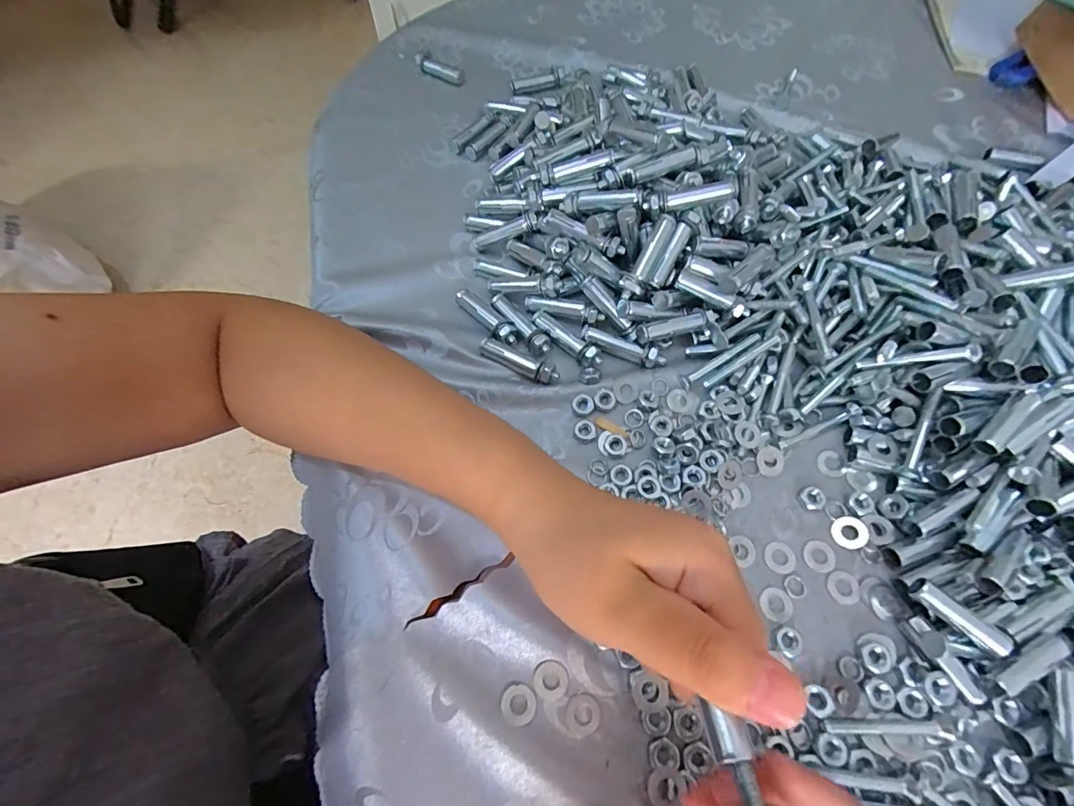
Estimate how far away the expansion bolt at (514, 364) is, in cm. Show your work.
Edge pixels: (480, 344), (558, 379)
Real span ~ 5.5 cm
Span in pixels = sqrt((558 - 480)**2 + (379 - 344)**2) = 85 px
Focal length ~ 460 px
Depth = focal length * real span / span in pixels = 460 * 5.5 / 85 = 29.8 cm
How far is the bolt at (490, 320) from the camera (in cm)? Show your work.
Edge pixels: (456, 293), (516, 342)
Real span ~ 5.2 cm
Span in pixels = sqrt((516 - 456)**2 + (342 - 293)**2) = 77 px
Depth = focal length * real span / span in pixels = 460 * 5.2 / 77 = 31.1 cm
